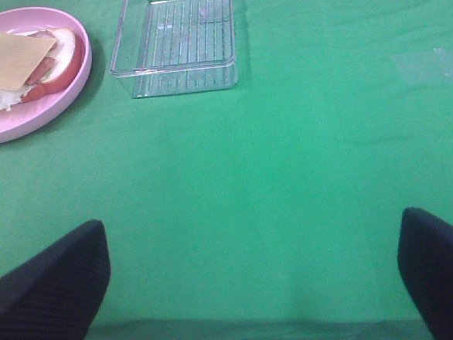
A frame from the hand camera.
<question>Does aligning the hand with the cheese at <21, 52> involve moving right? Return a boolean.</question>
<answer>false</answer>
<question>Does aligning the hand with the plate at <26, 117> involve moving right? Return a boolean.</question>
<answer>false</answer>
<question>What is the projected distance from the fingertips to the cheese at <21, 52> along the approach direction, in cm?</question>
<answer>36.0 cm</answer>
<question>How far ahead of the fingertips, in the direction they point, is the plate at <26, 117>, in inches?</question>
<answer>12.3 in</answer>
